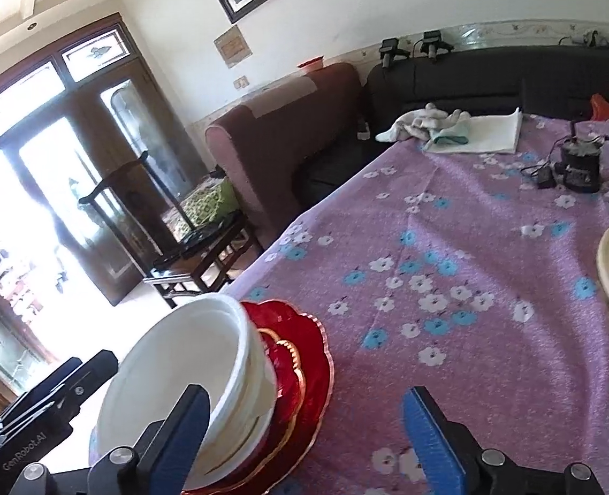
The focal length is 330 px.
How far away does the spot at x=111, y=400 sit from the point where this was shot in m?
It's 0.21 metres away.
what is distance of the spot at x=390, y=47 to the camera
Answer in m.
Approximately 1.46 metres.
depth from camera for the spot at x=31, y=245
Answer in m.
Somewhere near 2.16 metres.
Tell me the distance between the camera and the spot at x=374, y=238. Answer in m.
The camera is 0.40 metres from the spot at x=374, y=238.
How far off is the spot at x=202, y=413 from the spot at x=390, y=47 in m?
1.83 metres or so.
